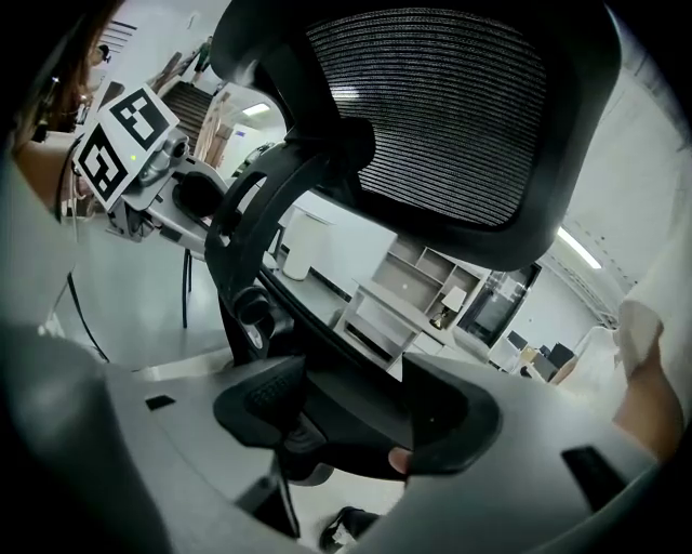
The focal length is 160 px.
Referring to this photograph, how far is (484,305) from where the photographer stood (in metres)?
3.379

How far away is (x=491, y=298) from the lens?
3292 mm

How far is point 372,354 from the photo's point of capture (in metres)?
1.734

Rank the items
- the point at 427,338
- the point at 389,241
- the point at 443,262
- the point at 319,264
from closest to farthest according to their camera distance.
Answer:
1. the point at 427,338
2. the point at 443,262
3. the point at 389,241
4. the point at 319,264

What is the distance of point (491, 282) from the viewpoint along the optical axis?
3274 millimetres

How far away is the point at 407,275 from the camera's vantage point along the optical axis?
158.4cm

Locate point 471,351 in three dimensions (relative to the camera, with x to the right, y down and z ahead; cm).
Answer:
(292.4, 179.0, 316.9)

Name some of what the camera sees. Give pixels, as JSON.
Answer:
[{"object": "mesh", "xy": [442, 107]}]

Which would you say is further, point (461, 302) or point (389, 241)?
point (389, 241)

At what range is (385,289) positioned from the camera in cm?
163.0

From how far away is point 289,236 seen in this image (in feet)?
7.763

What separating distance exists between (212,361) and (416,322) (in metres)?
1.360

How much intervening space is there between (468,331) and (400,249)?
3.696 metres

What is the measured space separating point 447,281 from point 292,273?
1573 millimetres

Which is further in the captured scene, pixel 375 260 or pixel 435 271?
pixel 375 260

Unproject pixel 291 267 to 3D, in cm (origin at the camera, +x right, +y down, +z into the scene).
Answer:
(-64.2, -9.3, 174.7)

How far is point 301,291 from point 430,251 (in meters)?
1.345

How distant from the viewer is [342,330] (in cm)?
169.0
